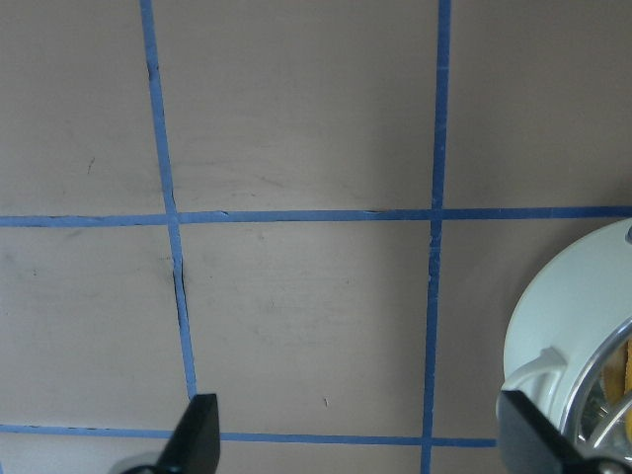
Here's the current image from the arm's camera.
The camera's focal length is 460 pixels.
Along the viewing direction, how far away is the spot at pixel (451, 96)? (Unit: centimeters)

About 37.2 centimeters.

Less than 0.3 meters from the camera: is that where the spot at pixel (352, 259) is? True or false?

False.

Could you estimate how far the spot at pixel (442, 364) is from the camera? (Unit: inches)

About 17.3 inches.

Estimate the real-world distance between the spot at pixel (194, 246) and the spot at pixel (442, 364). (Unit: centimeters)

About 26.2 centimeters.

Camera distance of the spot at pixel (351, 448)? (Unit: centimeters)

About 47.5 centimeters.

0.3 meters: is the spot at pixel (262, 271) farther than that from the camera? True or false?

True.

